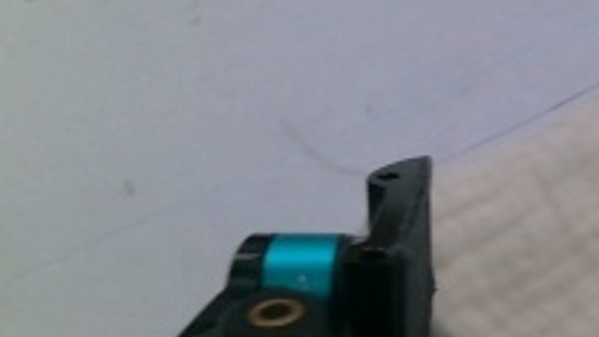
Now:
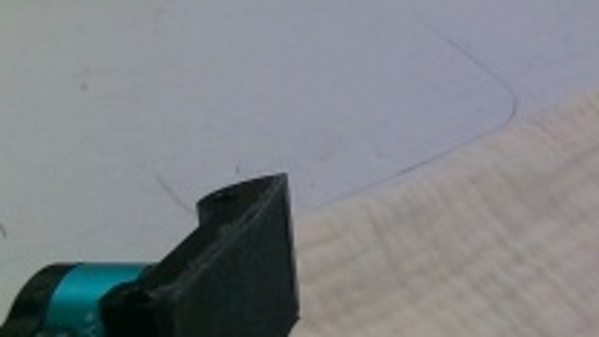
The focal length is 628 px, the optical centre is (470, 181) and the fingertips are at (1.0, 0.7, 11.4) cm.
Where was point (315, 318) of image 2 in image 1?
[481, 293]
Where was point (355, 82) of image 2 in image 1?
[489, 1]
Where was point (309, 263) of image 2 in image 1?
[469, 228]
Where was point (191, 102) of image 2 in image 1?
[309, 33]
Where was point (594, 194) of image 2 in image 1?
out of view
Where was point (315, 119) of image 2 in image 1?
[449, 48]
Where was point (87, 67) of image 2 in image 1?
out of view
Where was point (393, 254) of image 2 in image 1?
[564, 214]
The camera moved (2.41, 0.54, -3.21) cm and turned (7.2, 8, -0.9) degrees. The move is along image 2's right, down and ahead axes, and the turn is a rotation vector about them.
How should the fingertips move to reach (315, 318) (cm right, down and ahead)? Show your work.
Same point in image 1: (481, 293)
Lens distortion: small
Without the rotation = (481, 293) rotated by (-7.2, -8, 0.9) degrees = (389, 378)
Disparity in x = 389 - 315 = 74 px
Pixels from centre = 389 - 470 = -81 px
Depth = (focal length · move right - pixels from centre · move ahead) / disparity = (628 · 2.41 - (-81) · (-3.21)) / 74 = (1513.48 - 260.01) / 74 = 1253.47 / 74 = 16.9 cm
Right of the camera = (x - centre x) · depth / focal length = (315 - 470) · 16.9 / 628 = -4.2 cm
Down from the camera = (y - centre y) · depth / focal length = (318 - 181) · 16.9 / 628 = 3.7 cm
From the fingertips = (right, down, depth) - fingertips = (-4.2, 3.7, 16.9) - (1.0, 0.7, 11.4) = (-5.2, 3.0, 5.5) cm
Between the fingers? no
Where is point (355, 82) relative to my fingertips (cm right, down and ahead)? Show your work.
Same point in image 1: (489, 1)
Lens distortion: small
Without the rotation = (489, 1) rotated by (-7.2, -8, 0.9) degrees = (404, 83)
Disparity in x = 404 - 355 = 49 px
Pixels from centre = 404 - 470 = -66 px
Depth = (focal length · move right - pixels from centre · move ahead) / disparity = (628 · 2.41 - (-66) · (-3.21)) / 49 = (1513.48 - 211.86) / 49 = 1301.62 / 49 = 26.6 cm
Right of the camera = (x - centre x) · depth / focal length = (355 - 470) · 26.6 / 628 = -4.9 cm
Down from the camera = (y - centre y) · depth / focal length = (82 - 181) · 26.6 / 628 = -4.2 cm
From the fingertips = (right, down, depth) - fingertips = (-4.9, -4.2, 26.6) - (1.0, 0.7, 11.4) = (-5.9, -4.9, 15.2) cm
Between the fingers? no
